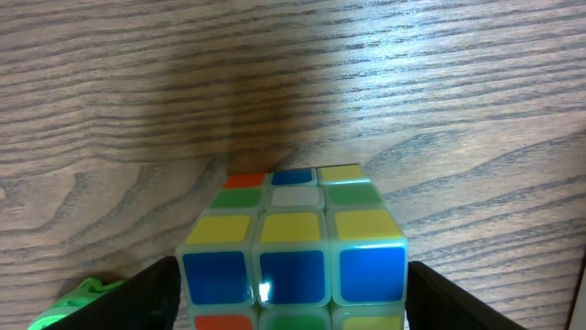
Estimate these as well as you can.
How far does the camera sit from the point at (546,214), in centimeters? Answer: 12.4 cm
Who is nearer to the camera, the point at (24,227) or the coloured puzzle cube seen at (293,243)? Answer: the coloured puzzle cube seen at (293,243)
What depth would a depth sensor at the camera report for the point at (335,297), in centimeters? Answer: 7.2 cm
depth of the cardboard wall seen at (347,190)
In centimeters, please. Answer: no cardboard wall in view
